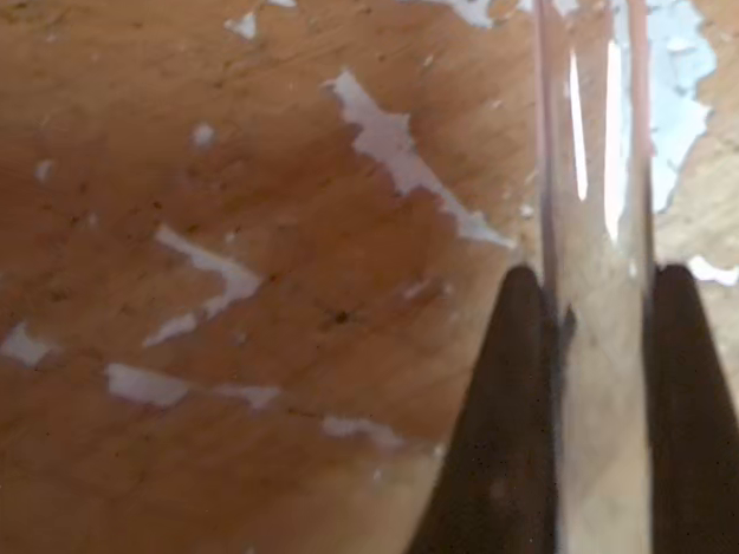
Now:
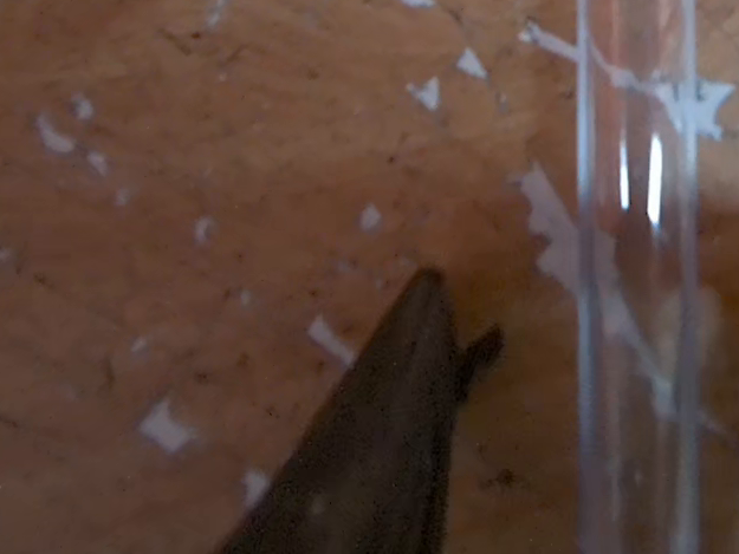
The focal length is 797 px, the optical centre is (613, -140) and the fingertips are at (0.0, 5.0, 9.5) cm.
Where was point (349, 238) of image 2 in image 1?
[185, 153]
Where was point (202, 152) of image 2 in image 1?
[37, 105]
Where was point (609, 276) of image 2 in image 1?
[407, 145]
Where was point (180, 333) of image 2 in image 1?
[30, 263]
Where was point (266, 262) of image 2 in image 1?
[109, 187]
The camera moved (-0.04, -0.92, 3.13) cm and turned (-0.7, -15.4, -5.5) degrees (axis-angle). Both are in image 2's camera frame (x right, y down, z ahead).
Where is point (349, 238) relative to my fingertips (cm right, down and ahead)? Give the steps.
In image 1: (185, 153)
Lens distortion: small
Without the rotation = (185, 153) rotated by (0.7, 15.4, 5.5) degrees = (410, 85)
Disparity in y = 85 - 238 = -153 px
Pixels from centre = 85 - (-140) = 225 px
Depth = (focal length · move down - pixels from centre · move ahead) / disparity = (797 · (-0.92) - 225 · 3.13) / (-153) = (-733.24 - 704.25) / (-153) = -1437.49 / (-153) = 9.4 cm
Right of the camera ≈ -3.1 cm
Down from the camera ≈ 4.2 cm
Offset = (right, down, depth) - fingertips = (-3.1, 4.2, 9.4) - (0.0, 5.0, 9.5) = (-3.1, -0.8, -0.1) cm
Between the fingers? maybe
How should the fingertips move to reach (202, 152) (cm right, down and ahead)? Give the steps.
In image 1: (37, 105)
Lens distortion: small
Without the rotation = (37, 105) rotated by (0.7, 15.4, 5.5) degrees = (300, 23)
Disparity in y = 23 - 152 = -129 px
Pixels from centre = 23 - (-140) = 163 px
Depth = (focal length · move down - pixels from centre · move ahead) / disparity = (797 · (-0.92) - 163 · 3.13) / (-129) = (-733.24 - 510.19) / (-129) = -1243.43 / (-129) = 9.6 cm
Right of the camera ≈ -5.0 cm
Down from the camera ≈ 3.3 cm
Offset = (right, down, depth) - fingertips = (-5.0, 3.3, 9.6) - (0.0, 5.0, 9.5) = (-5.0, -1.7, 0.1) cm
Between the fingers? maybe
